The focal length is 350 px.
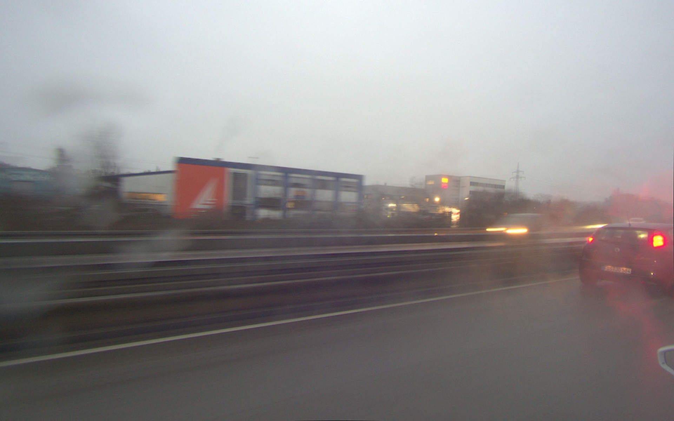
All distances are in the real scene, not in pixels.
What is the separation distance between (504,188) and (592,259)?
28602mm

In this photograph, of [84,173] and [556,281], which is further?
[84,173]

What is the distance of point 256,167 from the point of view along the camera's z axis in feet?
148

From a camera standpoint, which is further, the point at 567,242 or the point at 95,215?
the point at 95,215

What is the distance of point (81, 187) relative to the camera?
1994cm

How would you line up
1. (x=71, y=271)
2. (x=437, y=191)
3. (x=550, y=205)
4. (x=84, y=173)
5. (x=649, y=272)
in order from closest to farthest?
(x=71, y=271) → (x=649, y=272) → (x=84, y=173) → (x=550, y=205) → (x=437, y=191)

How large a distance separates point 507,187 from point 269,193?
28.5 metres

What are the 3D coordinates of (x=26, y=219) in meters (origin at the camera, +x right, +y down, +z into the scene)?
(-13.40, 0.24, 14.80)

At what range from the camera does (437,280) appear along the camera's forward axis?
7.40m

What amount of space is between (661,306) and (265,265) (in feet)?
21.8

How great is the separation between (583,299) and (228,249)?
6.42 metres

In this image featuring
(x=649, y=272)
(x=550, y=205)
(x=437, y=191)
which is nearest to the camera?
(x=649, y=272)

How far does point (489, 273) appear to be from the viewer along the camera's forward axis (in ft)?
27.7

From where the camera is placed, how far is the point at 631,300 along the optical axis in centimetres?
600

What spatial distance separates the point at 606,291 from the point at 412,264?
3.49 m

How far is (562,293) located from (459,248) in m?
2.31

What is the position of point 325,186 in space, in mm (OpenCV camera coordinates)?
(-2040, -3632, 49823)

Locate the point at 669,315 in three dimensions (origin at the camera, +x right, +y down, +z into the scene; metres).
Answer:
(5.12, 1.53, 5.36)

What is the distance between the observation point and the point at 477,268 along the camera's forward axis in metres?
9.02

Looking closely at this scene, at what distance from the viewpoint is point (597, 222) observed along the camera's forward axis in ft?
21.6

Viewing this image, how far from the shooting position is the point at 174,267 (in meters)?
5.17

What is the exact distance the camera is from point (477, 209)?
30472 millimetres

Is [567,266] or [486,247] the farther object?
[486,247]
